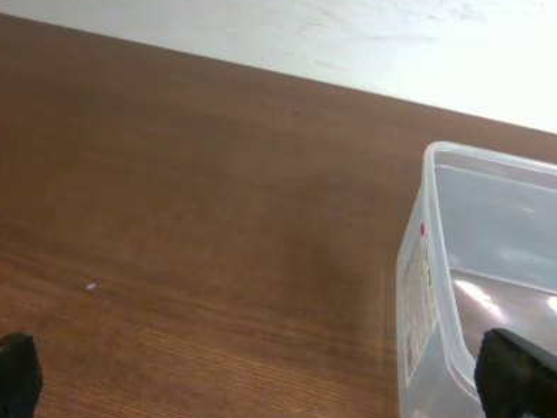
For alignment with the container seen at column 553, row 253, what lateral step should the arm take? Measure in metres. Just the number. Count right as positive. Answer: +0.210
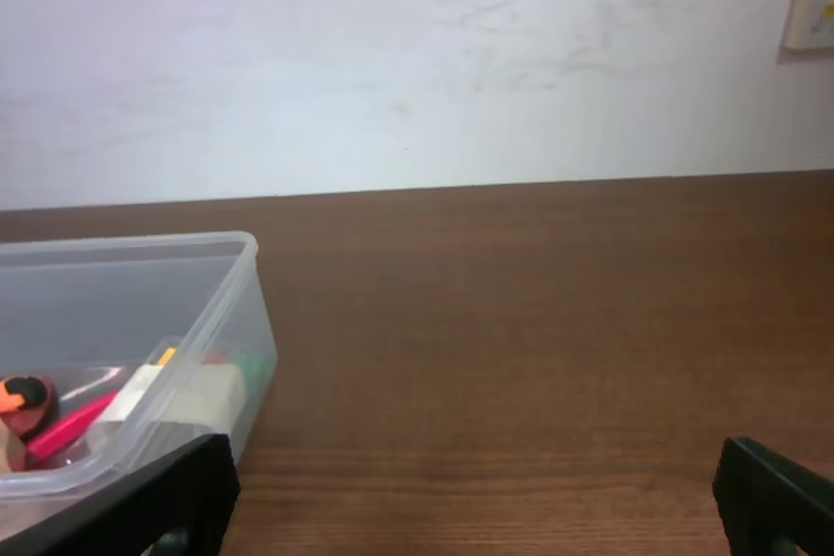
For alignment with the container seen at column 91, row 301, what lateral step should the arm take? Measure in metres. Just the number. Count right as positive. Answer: -0.267
